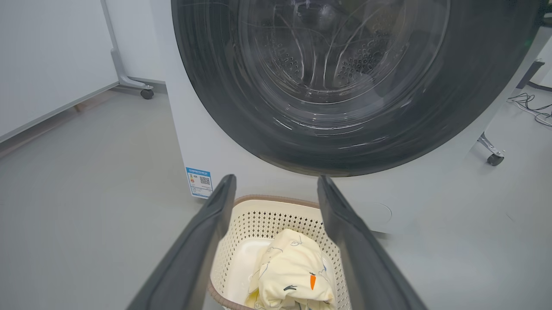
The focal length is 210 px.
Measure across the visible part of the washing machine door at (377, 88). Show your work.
Actual span ≈ 43.9 cm
Opposite edges: (193, 88), (503, 88)
Span in pixels = 503 - 193 = 310 px
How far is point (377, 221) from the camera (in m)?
0.515
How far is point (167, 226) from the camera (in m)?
0.533
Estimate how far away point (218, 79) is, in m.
0.342
